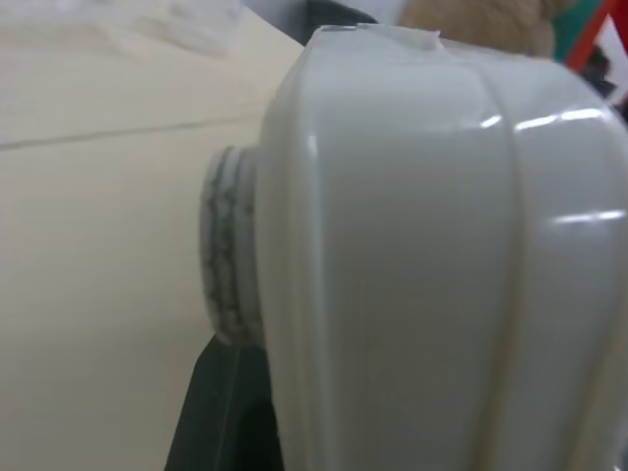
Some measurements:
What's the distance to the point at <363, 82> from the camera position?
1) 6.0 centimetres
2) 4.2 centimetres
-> 1
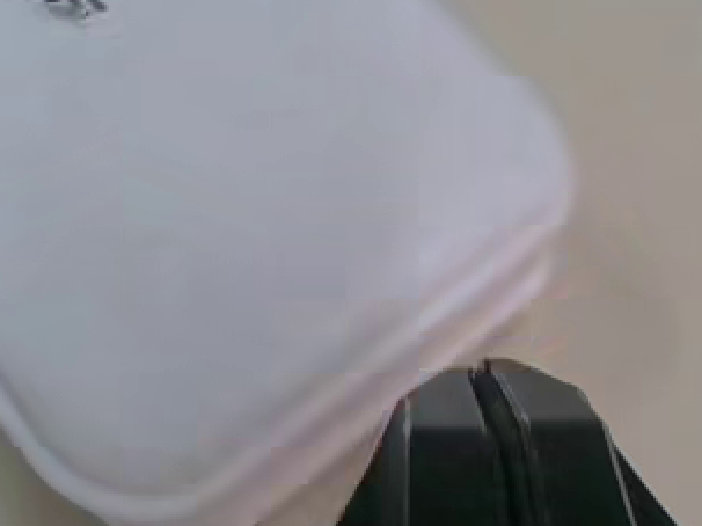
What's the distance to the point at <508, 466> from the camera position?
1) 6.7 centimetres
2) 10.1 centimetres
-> 1
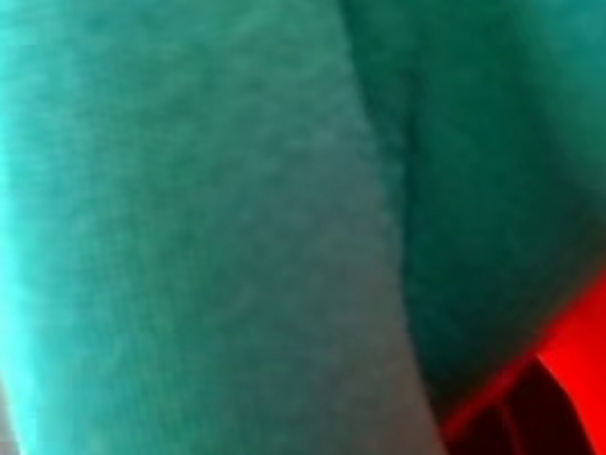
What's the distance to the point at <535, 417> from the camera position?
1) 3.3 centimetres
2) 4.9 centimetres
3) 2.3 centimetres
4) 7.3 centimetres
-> 4
